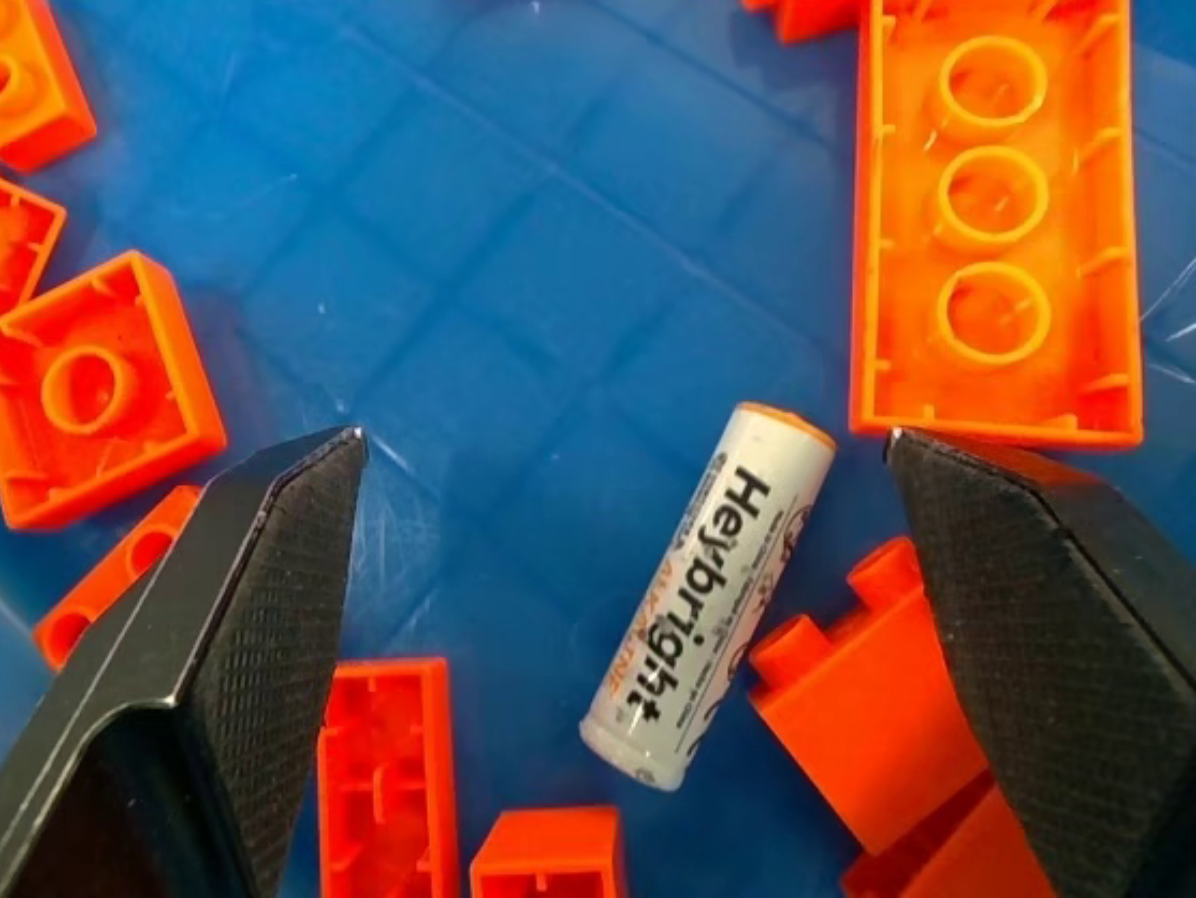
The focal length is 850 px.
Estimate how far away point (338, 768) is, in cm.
11.6
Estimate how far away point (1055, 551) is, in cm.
7.0
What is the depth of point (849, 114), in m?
0.130
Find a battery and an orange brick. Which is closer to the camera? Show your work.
Battery: pixel (683, 649), depth ≈ 11.1 cm
Orange brick: pixel (16, 69), depth ≈ 14.5 cm
Comparison: 11.1 < 14.5
Closer to the camera: battery
